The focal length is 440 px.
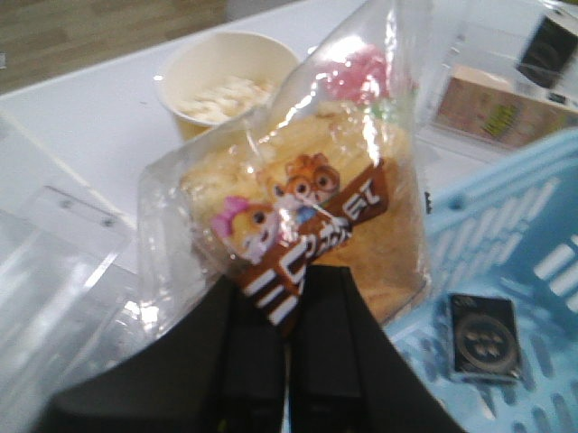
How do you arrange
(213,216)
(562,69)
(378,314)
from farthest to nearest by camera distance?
1. (562,69)
2. (378,314)
3. (213,216)

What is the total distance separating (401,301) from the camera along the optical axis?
135mm

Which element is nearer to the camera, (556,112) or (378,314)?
(378,314)

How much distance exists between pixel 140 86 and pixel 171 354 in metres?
0.604

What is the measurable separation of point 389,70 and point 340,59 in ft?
0.046

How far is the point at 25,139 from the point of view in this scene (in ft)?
1.846

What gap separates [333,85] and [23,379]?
414mm

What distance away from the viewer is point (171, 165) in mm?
126

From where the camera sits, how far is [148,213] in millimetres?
131

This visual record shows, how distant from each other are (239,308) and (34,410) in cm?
38.1

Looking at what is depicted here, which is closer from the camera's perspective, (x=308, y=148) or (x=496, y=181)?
(x=308, y=148)

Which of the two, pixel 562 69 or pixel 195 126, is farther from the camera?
pixel 562 69

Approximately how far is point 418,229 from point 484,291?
344mm

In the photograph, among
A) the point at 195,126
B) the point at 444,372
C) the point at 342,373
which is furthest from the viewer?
the point at 444,372

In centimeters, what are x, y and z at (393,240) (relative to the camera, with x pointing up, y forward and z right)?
(-1.2, 12.2, 2.9)

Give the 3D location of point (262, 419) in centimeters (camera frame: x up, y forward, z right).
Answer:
(-3.7, 7.4, -0.5)

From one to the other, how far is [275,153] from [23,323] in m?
0.421

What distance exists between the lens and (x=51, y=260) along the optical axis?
46.2 centimetres

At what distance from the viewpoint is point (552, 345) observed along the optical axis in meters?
0.394

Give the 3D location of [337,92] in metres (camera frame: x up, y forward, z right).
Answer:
(0.028, 0.119, 0.013)

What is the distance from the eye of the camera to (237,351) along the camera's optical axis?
0.084 meters

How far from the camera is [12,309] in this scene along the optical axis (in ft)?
1.415

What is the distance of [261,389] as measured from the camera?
0.244 feet
